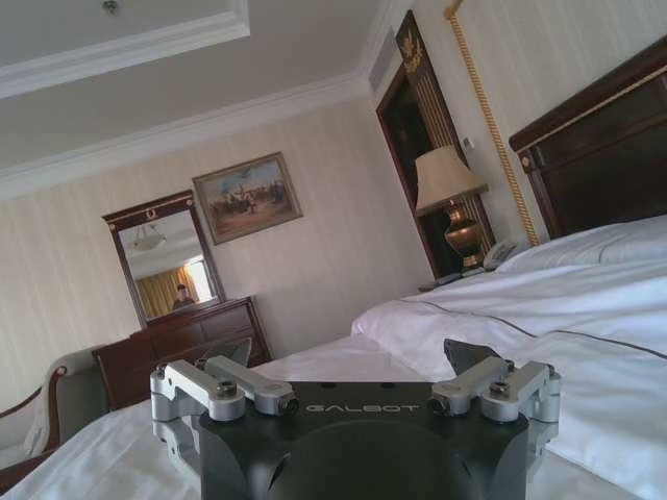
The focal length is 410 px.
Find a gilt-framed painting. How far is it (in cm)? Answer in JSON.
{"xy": [246, 198], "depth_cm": 356.3}
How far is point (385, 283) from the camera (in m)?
3.644
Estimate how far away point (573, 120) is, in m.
1.575
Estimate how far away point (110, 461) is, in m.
0.869
